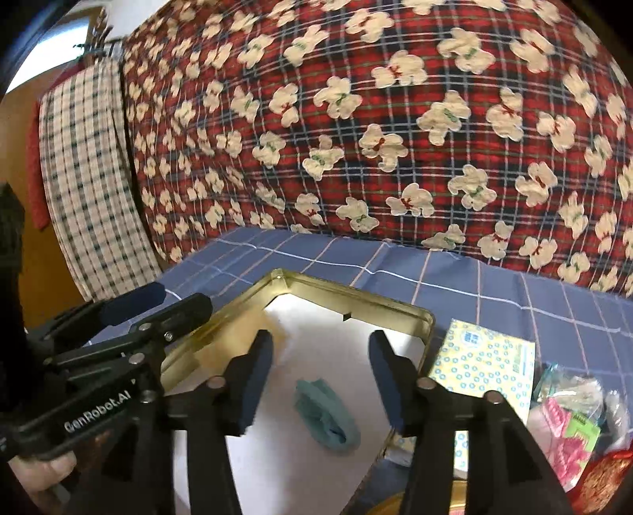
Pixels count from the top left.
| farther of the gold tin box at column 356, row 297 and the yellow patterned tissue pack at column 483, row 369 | The gold tin box. |
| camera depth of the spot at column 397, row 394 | 7 cm. |
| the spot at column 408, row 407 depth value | 7 cm. |
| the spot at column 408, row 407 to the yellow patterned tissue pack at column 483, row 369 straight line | 12 cm. |
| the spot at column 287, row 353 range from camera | 24 cm. |
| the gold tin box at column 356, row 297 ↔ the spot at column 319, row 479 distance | 18 cm. |
